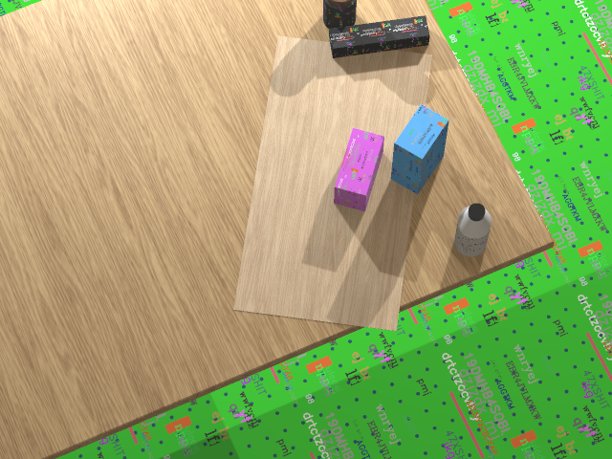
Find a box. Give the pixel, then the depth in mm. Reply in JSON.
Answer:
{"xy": [379, 36], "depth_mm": 3664}

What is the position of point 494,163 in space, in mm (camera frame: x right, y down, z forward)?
(354, -125, 3609)

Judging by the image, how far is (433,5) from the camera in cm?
464.1

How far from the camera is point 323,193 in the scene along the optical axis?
3585mm

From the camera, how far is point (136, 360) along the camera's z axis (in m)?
3.463

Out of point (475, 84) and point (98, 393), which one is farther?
point (475, 84)

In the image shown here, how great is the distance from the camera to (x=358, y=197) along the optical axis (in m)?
3.519

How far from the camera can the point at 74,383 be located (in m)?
3.447

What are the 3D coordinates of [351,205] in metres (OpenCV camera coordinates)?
(0.084, -0.045, 3.561)

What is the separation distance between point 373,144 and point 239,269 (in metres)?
0.336

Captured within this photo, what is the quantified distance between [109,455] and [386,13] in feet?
3.908

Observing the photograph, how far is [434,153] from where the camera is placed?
3.513 metres

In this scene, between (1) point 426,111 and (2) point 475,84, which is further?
(2) point 475,84

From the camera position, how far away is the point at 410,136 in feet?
11.330

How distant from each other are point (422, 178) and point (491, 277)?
89.1cm

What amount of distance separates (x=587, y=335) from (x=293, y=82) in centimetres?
105.9

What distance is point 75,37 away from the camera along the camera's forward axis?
3711 millimetres
